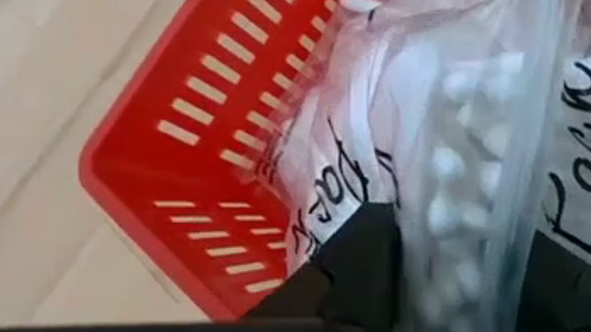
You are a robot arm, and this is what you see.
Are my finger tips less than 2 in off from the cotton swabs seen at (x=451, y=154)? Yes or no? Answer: yes
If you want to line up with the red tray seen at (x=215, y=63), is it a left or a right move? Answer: Pretty sure it's left.
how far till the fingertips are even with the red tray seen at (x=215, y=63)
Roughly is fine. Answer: 0.05 m.
